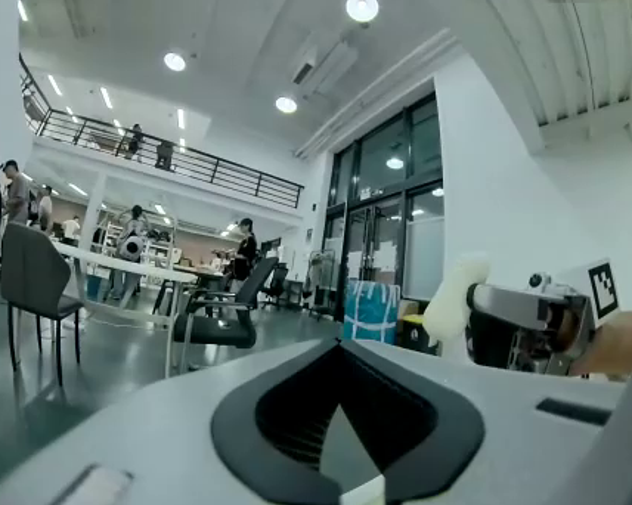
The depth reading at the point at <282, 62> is 14.2 ft.
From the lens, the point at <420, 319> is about 7.7 ft away.
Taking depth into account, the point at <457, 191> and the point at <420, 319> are 5.6 ft apart.
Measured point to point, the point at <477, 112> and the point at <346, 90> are 11.6 ft apart.
